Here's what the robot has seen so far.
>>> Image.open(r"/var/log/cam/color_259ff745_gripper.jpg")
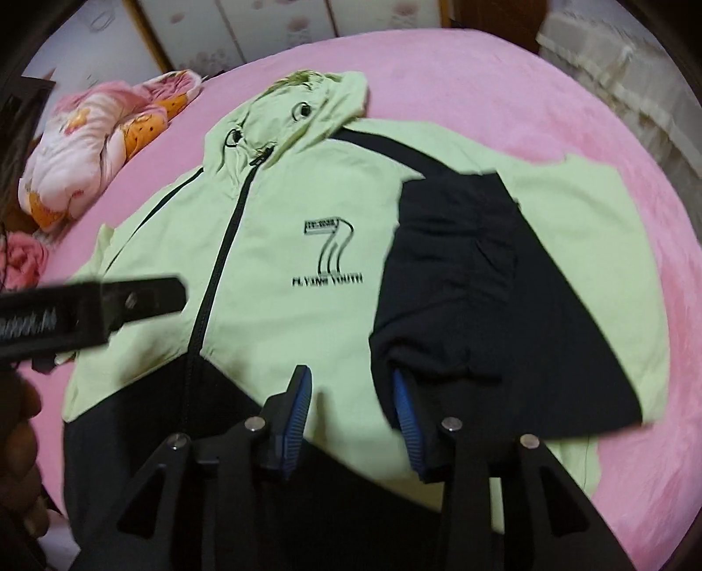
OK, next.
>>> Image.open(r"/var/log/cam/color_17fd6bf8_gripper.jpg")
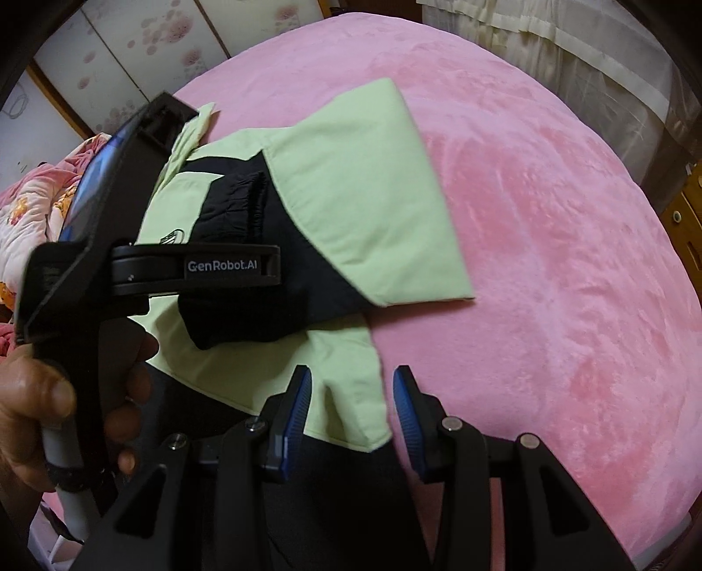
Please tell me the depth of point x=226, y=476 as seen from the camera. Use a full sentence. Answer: The estimated depth of point x=226, y=476 from the camera is 5.3 centimeters.
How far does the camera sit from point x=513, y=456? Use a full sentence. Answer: The distance from the camera to point x=513, y=456 is 6.2 centimeters.
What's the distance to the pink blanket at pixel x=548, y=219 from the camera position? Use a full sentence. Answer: The pink blanket at pixel x=548, y=219 is at a depth of 15.0 centimeters.
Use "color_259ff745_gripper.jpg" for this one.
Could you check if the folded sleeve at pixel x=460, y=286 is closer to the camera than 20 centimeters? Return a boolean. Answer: True
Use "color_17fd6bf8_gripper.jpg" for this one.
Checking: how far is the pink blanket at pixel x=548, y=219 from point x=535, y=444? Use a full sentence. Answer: The vector from the pink blanket at pixel x=548, y=219 to point x=535, y=444 has a length of 16.1 centimeters.
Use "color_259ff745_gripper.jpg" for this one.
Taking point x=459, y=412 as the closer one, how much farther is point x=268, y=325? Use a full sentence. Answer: The depth gap between point x=459, y=412 and the farther point x=268, y=325 is 5.7 centimeters.
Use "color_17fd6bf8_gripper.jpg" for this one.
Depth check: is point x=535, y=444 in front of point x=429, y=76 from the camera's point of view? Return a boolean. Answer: True
